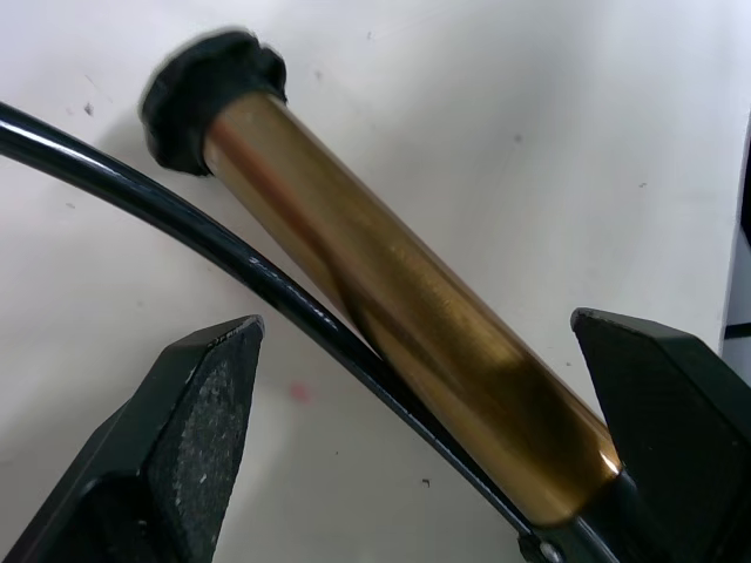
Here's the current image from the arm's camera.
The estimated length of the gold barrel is 126 mm.
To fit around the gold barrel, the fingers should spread 26 mm.
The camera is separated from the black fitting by 124 mm.
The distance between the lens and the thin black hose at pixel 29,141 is 82 mm.
